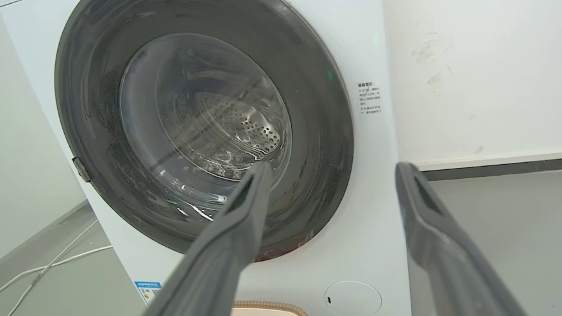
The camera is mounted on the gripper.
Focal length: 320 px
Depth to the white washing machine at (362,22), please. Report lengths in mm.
400

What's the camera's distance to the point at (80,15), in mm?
478

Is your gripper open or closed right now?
Your gripper is open, with a wide gap between its two fingers.

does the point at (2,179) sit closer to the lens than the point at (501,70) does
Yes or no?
no

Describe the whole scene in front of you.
A white front-loading washing machine with a round, dark-rimmed glass door stands on a grey floor next to a white wall. The door is shut, and the metal drum can be seen through the glass. Two grey gripper fingers reach into view from the bottom, and a pale cable runs along the floor at the left.

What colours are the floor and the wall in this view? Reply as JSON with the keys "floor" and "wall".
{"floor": "grey", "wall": "white"}

